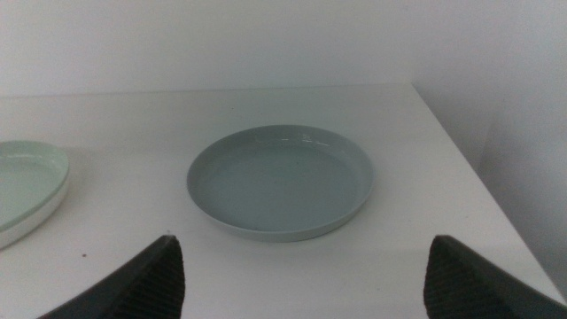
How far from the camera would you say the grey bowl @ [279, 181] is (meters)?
roughly 0.406 meters
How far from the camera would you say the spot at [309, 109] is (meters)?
roughly 0.557 meters
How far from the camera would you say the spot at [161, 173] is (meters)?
roughly 0.433 meters
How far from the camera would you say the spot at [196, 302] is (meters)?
roughly 0.293 meters
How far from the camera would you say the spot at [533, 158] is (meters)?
roughly 0.548 meters
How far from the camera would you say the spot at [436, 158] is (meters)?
roughly 0.444 meters
